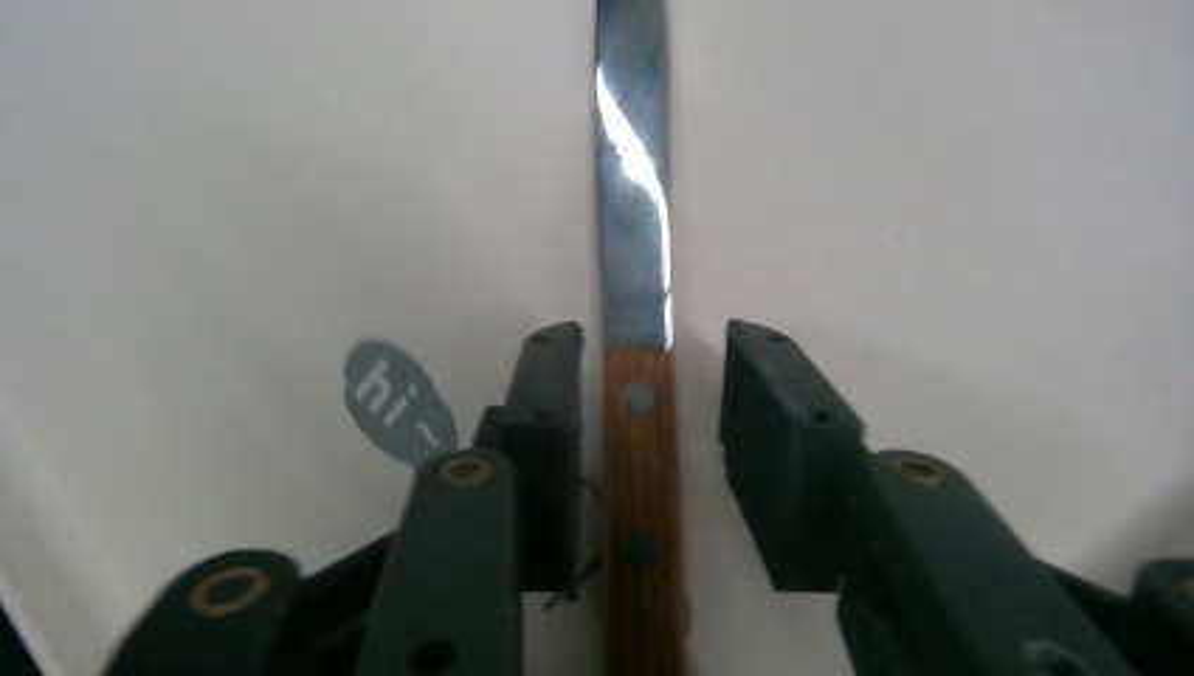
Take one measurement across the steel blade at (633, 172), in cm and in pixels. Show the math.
Physical size ≈ 1.4 cm
Endpoints: (597, 173), (664, 172)
Size in the image = √((664 − 597)² + (173 − 172)²) = 67 px
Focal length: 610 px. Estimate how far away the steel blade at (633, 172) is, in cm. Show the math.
Depth = focal length × physical size / size in the image = 610 × 1.4 / 67 = 12.7 cm
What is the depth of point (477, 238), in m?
0.131
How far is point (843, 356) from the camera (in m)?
0.120
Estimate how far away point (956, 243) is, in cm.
11.8
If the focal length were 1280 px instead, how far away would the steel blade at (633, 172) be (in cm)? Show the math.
Depth = focal length × physical size / size in the image = 1280 × 1.4 / 67 = 26.7 cm
